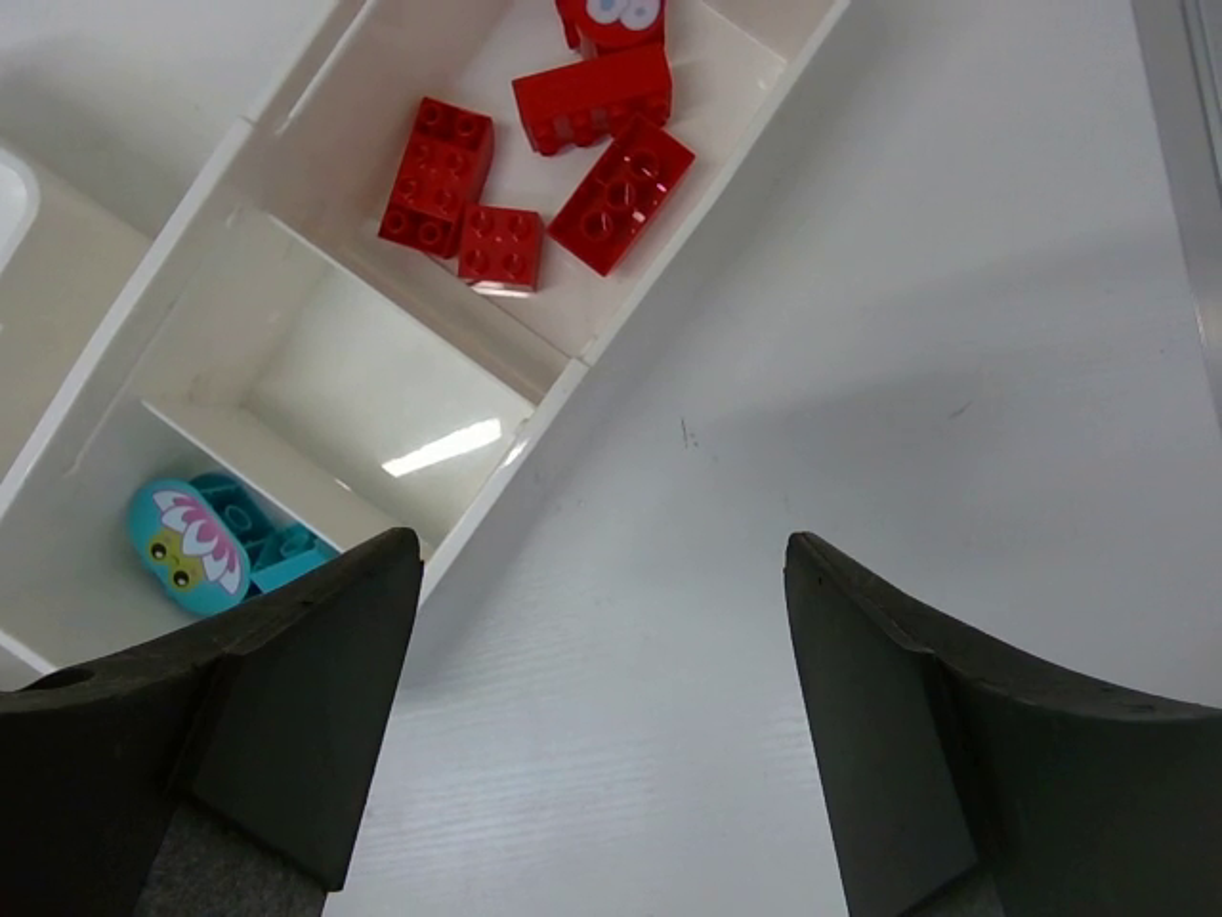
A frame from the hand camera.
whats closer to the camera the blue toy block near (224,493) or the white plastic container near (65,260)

The white plastic container.

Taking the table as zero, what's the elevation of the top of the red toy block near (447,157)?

Approximately 2.6 centimeters.

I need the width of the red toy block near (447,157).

Approximately 3.4 centimeters.

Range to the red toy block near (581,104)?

Approximately 29.8 centimeters.

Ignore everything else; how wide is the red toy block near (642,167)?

Approximately 3.1 centimeters.

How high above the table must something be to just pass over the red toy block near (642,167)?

Approximately 2.8 centimeters.

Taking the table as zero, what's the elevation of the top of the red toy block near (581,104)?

Approximately 3.7 centimeters.

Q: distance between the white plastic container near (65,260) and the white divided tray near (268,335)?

Approximately 7.5 centimeters.

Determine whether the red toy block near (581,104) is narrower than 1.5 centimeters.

Nope.

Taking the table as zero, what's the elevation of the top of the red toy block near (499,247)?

Approximately 2.6 centimeters.

